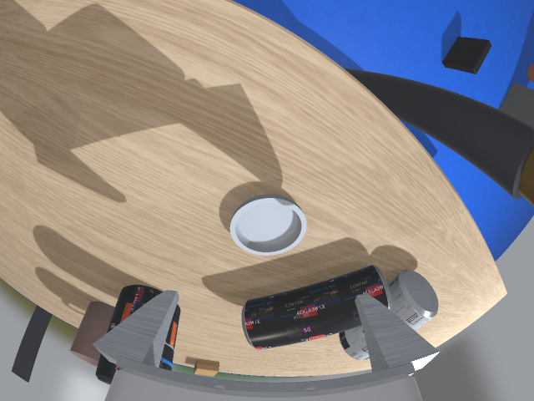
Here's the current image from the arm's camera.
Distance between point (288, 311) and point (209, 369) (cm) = 32.8
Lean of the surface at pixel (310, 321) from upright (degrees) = 41
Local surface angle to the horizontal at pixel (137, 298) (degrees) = 90
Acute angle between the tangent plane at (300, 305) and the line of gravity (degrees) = 6
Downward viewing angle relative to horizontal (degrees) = 55
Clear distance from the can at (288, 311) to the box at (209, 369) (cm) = 26.0
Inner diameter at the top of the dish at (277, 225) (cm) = 4.5
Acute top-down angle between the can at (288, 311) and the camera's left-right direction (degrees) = 19
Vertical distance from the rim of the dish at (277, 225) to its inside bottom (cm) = 0.7
